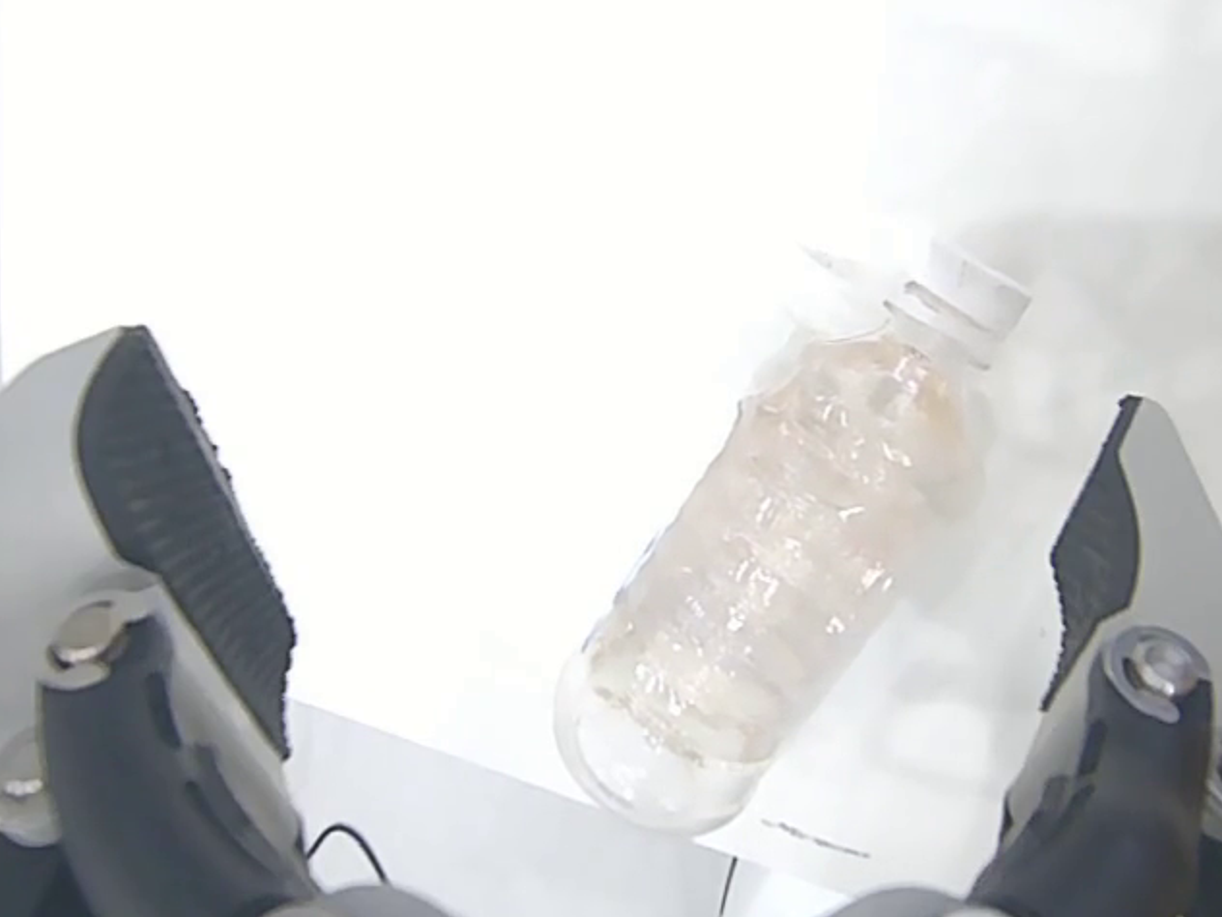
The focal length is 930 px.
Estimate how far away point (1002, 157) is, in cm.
25.4
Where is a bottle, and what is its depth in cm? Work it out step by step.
Position in the image: (847, 461)
Edge pixels: (708, 469), (889, 605)
Span in the image = sqrt((889 - 708)^2 + (605 - 469)^2) = 226 px
Real span ≈ 6.9 cm
Depth = focal length * real span / span in the image = 930 * 6.9 / 226 = 28.4 cm
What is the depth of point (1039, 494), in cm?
26.8
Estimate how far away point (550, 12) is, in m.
0.282
